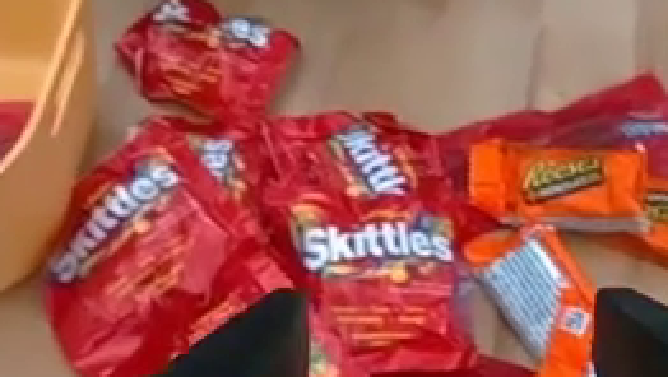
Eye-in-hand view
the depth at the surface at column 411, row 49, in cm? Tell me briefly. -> Close to 39 cm.
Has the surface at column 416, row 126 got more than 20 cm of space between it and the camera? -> Yes.
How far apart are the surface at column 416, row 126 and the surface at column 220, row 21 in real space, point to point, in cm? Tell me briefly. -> About 10 cm, straight-line.
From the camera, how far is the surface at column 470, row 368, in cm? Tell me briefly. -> 29 cm.
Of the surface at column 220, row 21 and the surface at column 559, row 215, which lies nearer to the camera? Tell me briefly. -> The surface at column 559, row 215 is closer.
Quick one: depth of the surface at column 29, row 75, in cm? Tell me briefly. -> That's 37 cm.
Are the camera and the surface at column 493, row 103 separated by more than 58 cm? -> No.
